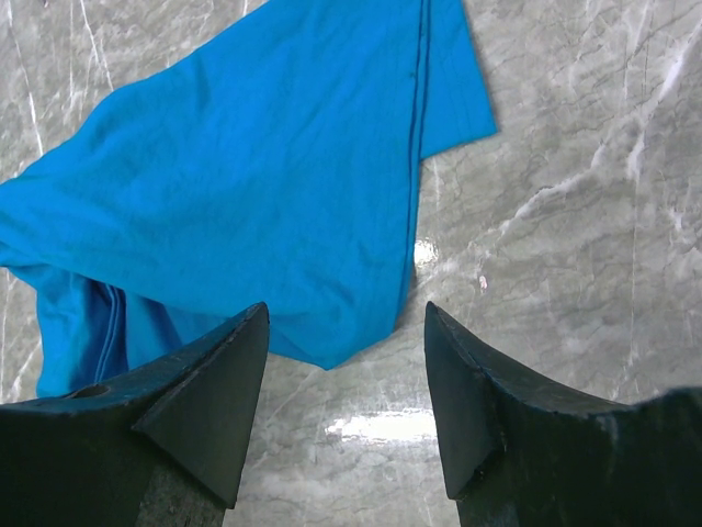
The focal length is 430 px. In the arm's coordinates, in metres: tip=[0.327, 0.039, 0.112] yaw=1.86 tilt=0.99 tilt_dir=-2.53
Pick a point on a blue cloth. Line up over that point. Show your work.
Blue cloth: at (239, 178)
Going straight down, the gripper lands at: (433, 300)
Error right in the image ≈ -0.125 m
Error up in the image ≈ 0.078 m
Image right, in the arm's axes = (cos(yaw), sin(yaw)) = (cos(1.86), sin(1.86)) = (-0.285, 0.958)
Image up, in the arm's axes = (-sin(yaw), cos(yaw)) = (-0.958, -0.285)
Move = error right * image right + error up * image up = -0.125 * (-0.285, 0.958) + 0.078 * (-0.958, -0.285) = (-0.039, -0.142) m
New position = tip + move = (0.327, 0.039) + (-0.039, -0.142) = (0.288, -0.103) m
Length of the move = sqrt((-0.039)^2 + (-0.142)^2) = 0.147 m
Already lined up (within 0.02 m)? 0.147 >= 0.02, so no
